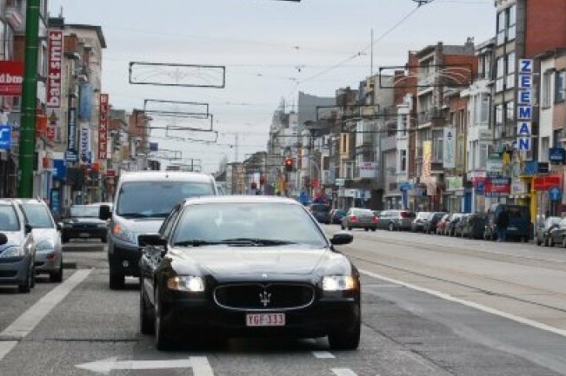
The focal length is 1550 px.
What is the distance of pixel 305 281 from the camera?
13.7 meters

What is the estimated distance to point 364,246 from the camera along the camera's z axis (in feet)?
175

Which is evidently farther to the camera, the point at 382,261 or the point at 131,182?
the point at 382,261

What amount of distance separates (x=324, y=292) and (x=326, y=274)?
170 millimetres

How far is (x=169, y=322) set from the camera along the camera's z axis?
1377cm

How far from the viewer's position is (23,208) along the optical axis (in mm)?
28754

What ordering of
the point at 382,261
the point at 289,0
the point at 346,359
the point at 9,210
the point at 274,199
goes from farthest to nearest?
the point at 382,261
the point at 289,0
the point at 9,210
the point at 274,199
the point at 346,359

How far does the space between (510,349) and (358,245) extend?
39537 millimetres

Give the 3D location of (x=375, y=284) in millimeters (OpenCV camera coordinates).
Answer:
(1600, 1675, 26760)

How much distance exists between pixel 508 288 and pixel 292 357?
44.3ft

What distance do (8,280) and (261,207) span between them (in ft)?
27.4

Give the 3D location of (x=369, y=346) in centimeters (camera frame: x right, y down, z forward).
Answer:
(83, 153, 1485)

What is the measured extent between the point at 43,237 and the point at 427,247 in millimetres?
28711

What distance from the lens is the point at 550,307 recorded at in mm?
21326

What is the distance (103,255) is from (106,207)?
15.5 meters

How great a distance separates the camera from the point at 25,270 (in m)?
23.4

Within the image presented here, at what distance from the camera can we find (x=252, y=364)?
13015 mm

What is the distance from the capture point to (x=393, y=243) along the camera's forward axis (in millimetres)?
57865

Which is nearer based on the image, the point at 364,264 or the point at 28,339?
the point at 28,339

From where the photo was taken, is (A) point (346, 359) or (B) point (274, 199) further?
(B) point (274, 199)

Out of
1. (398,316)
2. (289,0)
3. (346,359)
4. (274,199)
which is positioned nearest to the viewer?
(346,359)

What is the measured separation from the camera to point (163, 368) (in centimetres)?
1269

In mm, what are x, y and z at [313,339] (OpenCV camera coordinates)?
(304, 1522, 15412)
